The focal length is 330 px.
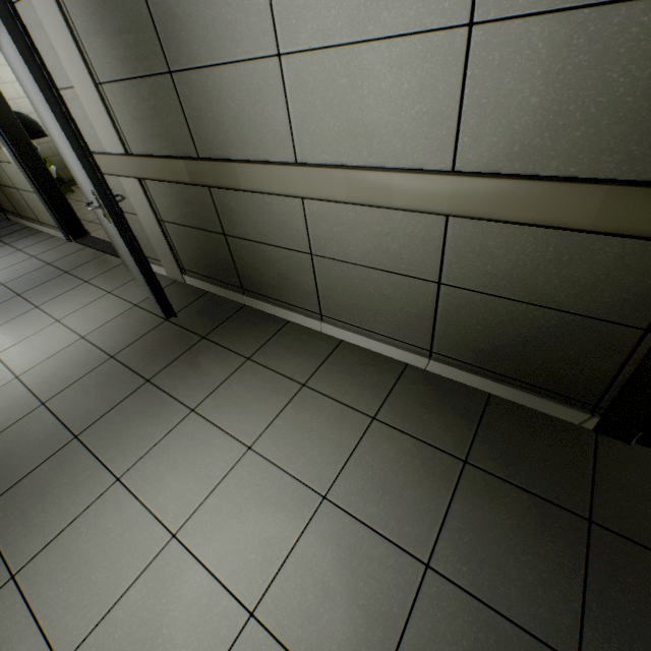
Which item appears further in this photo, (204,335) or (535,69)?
(204,335)

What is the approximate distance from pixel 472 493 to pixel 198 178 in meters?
2.41

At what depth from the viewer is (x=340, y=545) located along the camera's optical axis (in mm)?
1388

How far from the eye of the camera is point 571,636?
111 cm

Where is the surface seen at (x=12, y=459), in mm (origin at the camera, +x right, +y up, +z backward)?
(-1840, -787, -1915)

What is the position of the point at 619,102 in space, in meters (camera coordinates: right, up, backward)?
(0.87, 0.66, -0.96)

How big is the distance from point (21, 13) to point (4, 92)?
18.8 feet

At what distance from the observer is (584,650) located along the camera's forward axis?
1.08 metres

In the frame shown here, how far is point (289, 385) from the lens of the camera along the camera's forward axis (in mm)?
2102

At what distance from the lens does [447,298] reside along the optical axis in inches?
66.6

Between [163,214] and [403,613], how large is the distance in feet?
10.1

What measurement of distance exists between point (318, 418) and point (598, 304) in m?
1.42

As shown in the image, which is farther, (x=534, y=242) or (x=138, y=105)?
(x=138, y=105)

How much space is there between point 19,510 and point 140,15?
8.72ft

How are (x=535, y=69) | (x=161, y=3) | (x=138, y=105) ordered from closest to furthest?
(x=535, y=69) → (x=161, y=3) → (x=138, y=105)

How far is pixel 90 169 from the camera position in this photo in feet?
6.63

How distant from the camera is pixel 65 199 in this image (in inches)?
169

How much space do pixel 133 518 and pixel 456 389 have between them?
1.82m

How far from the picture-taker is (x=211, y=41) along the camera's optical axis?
1584 millimetres

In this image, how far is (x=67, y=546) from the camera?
4.96 ft

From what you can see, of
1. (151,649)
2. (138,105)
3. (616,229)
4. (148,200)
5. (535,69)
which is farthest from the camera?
(148,200)

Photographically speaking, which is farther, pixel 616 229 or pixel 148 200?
pixel 148 200

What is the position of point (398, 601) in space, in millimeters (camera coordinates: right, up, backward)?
(274, -1041, -1228)
